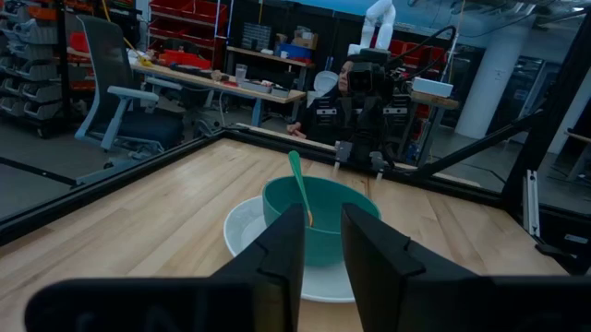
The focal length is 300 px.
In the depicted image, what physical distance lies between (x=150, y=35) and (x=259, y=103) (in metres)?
3.464

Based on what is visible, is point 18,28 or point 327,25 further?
point 327,25

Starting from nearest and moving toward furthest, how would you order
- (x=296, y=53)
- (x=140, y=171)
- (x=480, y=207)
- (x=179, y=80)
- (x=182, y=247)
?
(x=182, y=247)
(x=140, y=171)
(x=480, y=207)
(x=179, y=80)
(x=296, y=53)

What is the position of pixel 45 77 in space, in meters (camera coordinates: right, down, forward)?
(-2.330, -0.845, 2.735)

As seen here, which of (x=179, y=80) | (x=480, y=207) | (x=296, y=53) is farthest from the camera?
(x=296, y=53)

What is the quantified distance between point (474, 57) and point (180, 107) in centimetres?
474.4

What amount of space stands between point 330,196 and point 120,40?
2.268m

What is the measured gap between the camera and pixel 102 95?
5.709 ft

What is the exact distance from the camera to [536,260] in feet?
1.692

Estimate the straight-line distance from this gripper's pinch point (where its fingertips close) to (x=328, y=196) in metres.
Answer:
0.331

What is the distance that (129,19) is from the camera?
13.238 feet

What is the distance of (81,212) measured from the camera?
391 millimetres

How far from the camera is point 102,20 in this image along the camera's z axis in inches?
73.96

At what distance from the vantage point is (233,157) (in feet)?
2.286

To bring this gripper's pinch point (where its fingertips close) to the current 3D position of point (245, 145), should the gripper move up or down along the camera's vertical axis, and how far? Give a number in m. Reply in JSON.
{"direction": "up", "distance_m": 0.082}

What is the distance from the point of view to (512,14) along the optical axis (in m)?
4.736

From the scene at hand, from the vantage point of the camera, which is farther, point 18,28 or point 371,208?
point 18,28

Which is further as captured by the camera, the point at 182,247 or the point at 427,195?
the point at 427,195

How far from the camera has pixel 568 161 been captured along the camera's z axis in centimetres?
472.6

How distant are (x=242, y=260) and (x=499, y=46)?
6215 mm

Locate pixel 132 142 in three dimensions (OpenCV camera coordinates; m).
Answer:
(-1.083, -0.175, 1.951)

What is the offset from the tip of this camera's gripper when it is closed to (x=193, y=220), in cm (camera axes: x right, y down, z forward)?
(-15.9, 5.5, 31.7)

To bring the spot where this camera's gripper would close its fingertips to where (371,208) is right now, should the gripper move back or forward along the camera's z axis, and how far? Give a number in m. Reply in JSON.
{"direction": "forward", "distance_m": 0.273}

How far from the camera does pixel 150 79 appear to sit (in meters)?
2.260

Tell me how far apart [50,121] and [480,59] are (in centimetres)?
602.4

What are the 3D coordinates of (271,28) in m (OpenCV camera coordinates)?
(-0.408, -2.252, 4.751)

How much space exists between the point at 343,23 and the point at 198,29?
2313 millimetres
